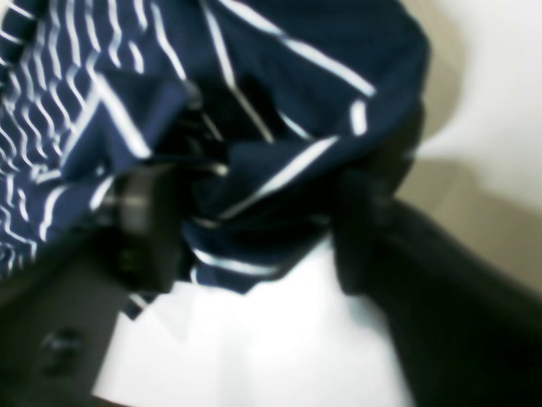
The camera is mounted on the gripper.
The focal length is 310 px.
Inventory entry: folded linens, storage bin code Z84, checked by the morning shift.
Query: If I'm looking through this camera, how far away is the table at pixel <511, 84>? Round it.
Result: ~10 centimeters
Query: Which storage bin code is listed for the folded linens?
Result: Z84
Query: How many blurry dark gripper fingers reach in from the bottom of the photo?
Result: Two
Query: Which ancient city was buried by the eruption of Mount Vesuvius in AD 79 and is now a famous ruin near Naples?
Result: Pompeii
Query: How far away from the viewer does the surface at <142, 223> sit? Round it.
Result: ~8 centimeters
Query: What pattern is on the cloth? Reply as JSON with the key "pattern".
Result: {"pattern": "stripes"}
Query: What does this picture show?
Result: A close-up of crumpled dark fabric on a pale surface, with blurry dark gripper fingers in the foreground.
